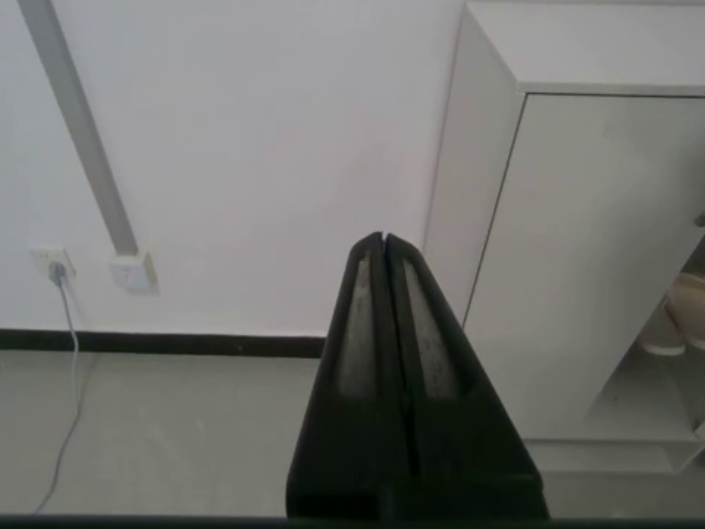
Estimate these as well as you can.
Q: Could you figure out which of the point at (21, 381) and the point at (78, 138) is farther away? Tell me briefly.
A: The farther one is the point at (21, 381).
Q: Could you figure out which of the point at (466, 130) and the point at (444, 156) is farther away? Tell me briefly.
A: The farther one is the point at (444, 156).
Q: I want to know how far the point at (354, 121) is from the camera. Roughly is fine. Tell me briefly.
A: Approximately 28 in.
Q: How far is it from the point at (444, 156) over to the point at (78, 138)? Roughly is fine. Tell me briefly.
A: 22 in
